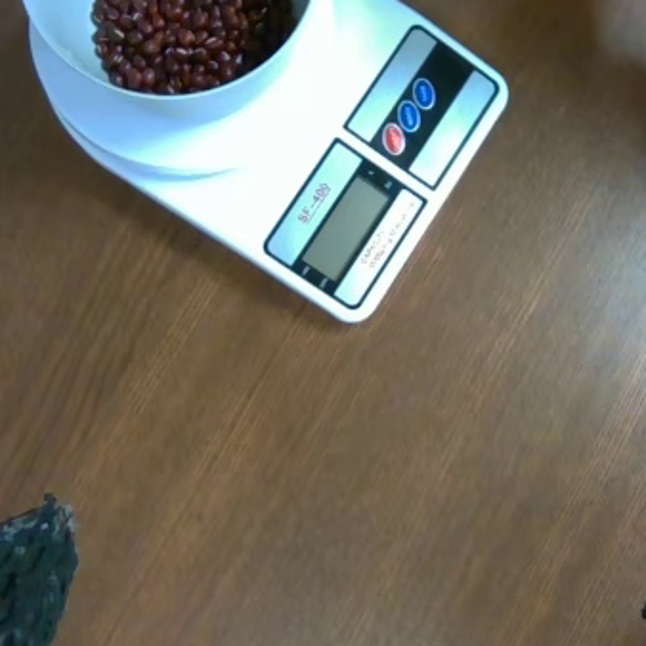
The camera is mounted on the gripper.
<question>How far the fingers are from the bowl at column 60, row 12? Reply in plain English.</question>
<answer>26.9 centimetres in a straight line.</answer>
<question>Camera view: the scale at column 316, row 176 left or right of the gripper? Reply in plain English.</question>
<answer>Left, I think.</answer>
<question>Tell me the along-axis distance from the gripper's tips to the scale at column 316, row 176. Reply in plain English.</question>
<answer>Estimated 23.7 centimetres.</answer>
